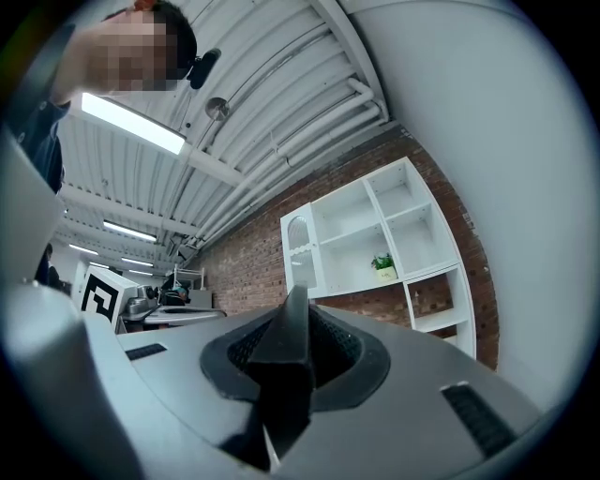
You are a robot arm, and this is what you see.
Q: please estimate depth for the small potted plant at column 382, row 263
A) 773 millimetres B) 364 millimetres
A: A
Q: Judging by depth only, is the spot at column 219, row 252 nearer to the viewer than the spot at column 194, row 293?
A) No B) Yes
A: A
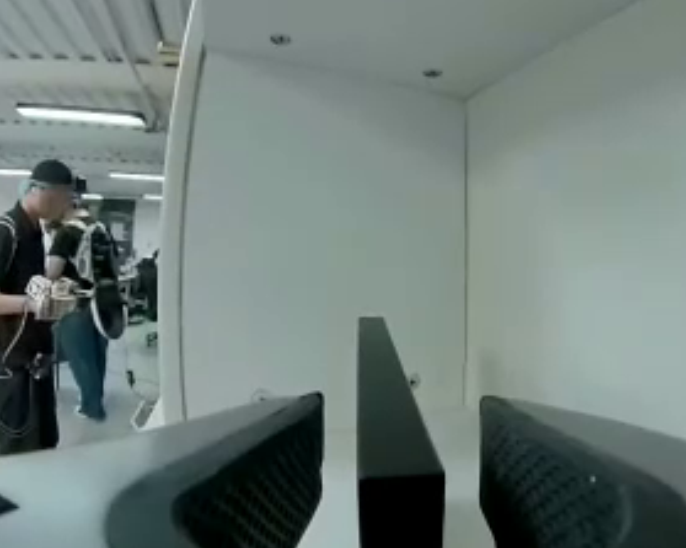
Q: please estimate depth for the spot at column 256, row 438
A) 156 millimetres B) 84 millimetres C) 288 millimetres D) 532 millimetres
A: B
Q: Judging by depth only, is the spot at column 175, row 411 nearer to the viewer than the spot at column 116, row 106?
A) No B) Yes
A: B
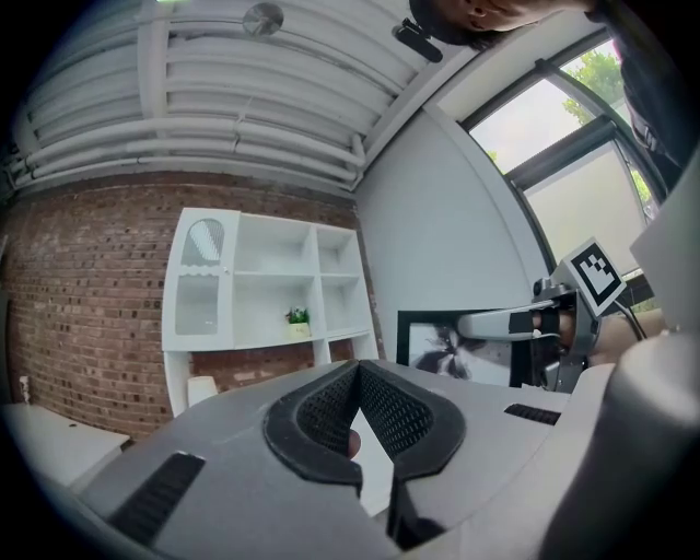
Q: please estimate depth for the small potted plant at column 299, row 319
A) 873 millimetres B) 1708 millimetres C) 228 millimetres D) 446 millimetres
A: A
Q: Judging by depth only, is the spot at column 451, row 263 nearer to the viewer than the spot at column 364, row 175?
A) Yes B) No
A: A
